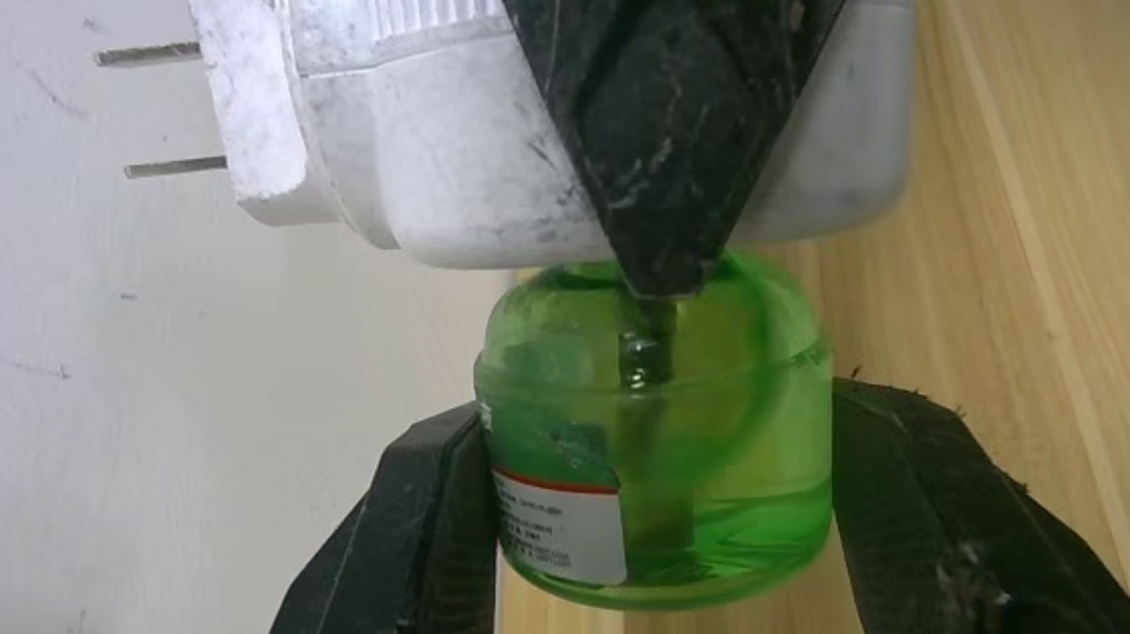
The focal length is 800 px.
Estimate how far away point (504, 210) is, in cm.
6.6
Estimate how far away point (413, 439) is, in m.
0.088
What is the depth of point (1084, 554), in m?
0.067
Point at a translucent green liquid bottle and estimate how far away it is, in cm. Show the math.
Pixel: (657, 427)
Endpoints: (489, 444), (829, 425)
Apparent size = √((829 - 489)² + (444 - 425)²) = 341 px
Real size ≈ 3.7 cm
Distance from the camera = focal length × real size / apparent size = 800 × 3.7 / 341 = 8.7 cm
